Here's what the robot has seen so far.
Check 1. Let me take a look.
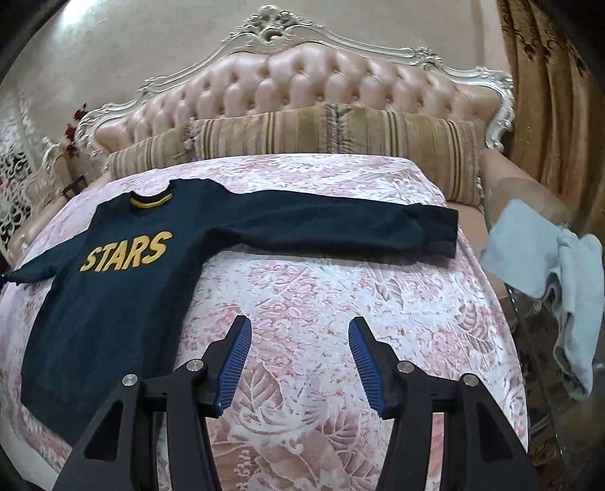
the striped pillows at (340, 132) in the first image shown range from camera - 693 millimetres
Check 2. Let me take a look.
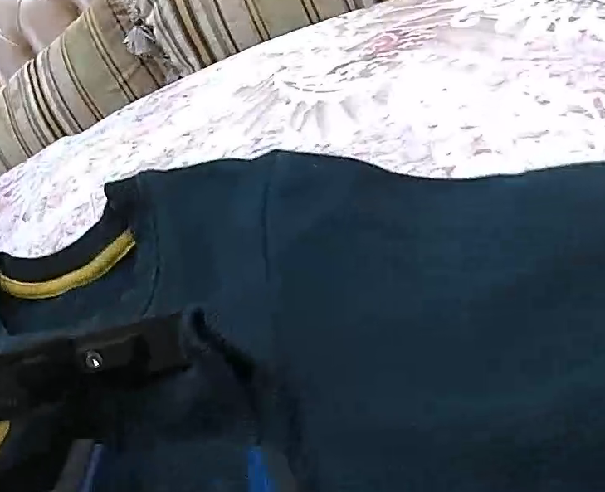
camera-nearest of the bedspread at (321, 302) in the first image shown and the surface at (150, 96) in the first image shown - the bedspread at (321, 302) in the first image shown
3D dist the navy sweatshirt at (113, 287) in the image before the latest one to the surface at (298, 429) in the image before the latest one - 291 millimetres
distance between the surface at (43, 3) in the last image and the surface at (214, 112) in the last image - 692 millimetres
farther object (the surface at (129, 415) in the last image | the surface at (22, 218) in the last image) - the surface at (22, 218) in the last image
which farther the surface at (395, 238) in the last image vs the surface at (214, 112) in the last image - the surface at (214, 112) in the last image
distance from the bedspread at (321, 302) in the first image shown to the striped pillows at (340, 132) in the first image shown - 676 millimetres
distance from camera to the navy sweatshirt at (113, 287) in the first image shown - 247 millimetres
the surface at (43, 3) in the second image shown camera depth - 772 millimetres
